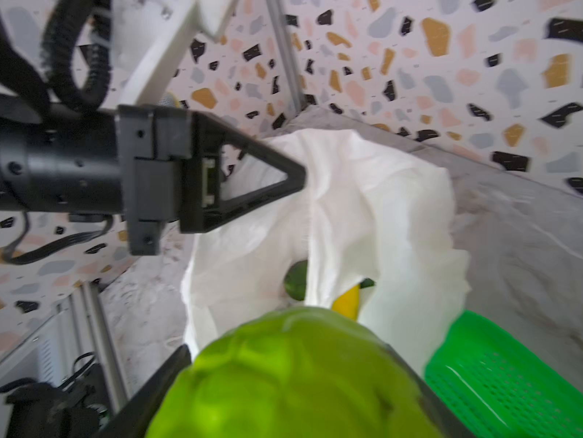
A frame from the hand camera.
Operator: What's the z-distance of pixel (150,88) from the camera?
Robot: 130mm
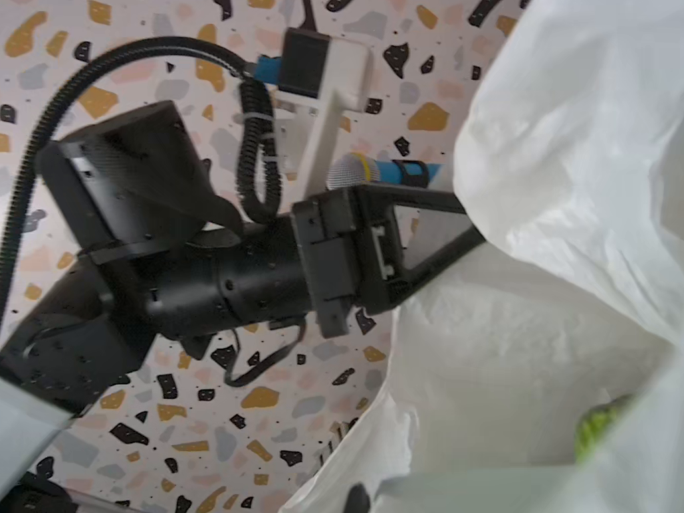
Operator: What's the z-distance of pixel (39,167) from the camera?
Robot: 217mm
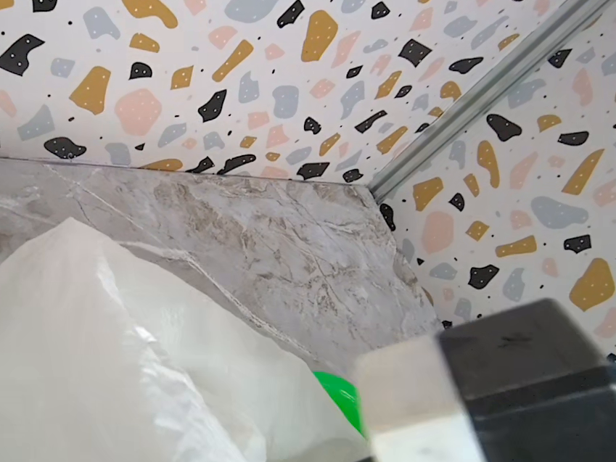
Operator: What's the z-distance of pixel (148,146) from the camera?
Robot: 558mm
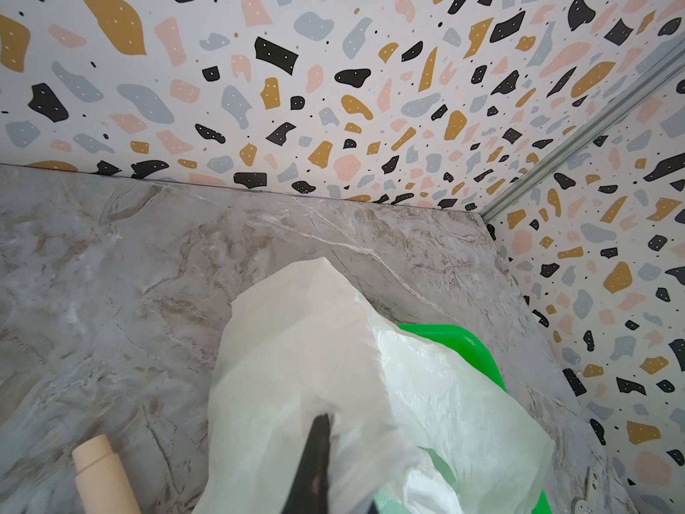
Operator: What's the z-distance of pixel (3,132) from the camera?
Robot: 312mm
